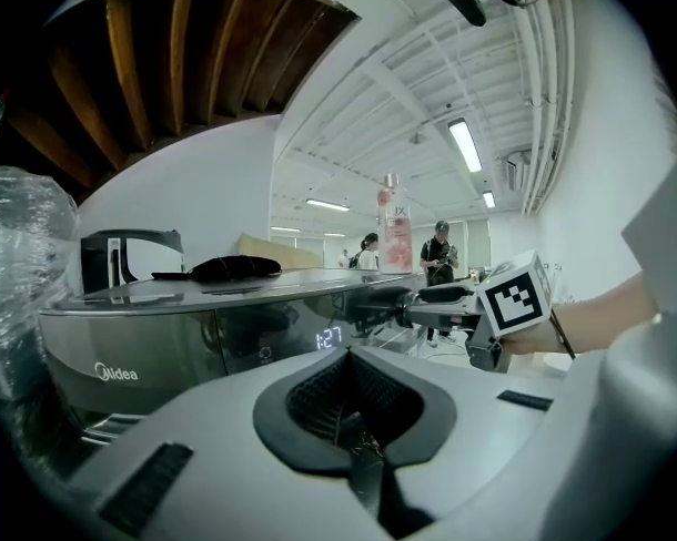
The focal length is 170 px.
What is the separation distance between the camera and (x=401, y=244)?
31.6 cm

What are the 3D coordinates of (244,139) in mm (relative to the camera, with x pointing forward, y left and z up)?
(1202, 889, 1228)

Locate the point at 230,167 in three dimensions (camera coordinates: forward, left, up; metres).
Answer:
(1.183, 0.957, 0.897)

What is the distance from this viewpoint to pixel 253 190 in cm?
136.5

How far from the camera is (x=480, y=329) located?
152 mm

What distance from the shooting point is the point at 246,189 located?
132.1cm

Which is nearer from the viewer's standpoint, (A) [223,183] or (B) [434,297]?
(B) [434,297]

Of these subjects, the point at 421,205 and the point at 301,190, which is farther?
the point at 421,205

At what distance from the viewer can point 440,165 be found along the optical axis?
230.5 cm

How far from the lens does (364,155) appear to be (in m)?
2.26

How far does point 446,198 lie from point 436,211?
69.0 centimetres

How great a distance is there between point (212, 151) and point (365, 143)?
6.334 ft

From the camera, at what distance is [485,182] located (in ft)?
8.22

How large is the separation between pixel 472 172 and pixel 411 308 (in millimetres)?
3661

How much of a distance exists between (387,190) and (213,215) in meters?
1.45

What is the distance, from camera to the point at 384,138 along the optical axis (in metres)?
1.86

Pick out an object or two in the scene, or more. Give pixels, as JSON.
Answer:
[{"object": "display", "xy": [326, 337]}]

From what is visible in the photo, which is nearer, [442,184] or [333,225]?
[442,184]
